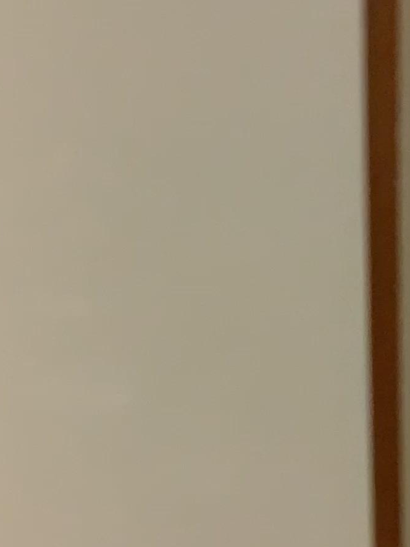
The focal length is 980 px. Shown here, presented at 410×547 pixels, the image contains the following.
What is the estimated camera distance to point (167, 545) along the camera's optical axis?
1.67 feet

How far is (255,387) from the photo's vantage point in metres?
0.48

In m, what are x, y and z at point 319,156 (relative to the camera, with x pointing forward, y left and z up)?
(0.45, -0.05, 0.05)

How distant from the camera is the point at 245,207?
452mm

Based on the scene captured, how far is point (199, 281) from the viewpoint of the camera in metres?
0.46

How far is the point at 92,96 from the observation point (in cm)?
43

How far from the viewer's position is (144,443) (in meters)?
0.49

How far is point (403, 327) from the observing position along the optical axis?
0.72m

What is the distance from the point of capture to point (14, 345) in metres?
0.47

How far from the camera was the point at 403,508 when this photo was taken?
0.90 metres

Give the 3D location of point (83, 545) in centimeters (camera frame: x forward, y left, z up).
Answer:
(51, 6, -14)
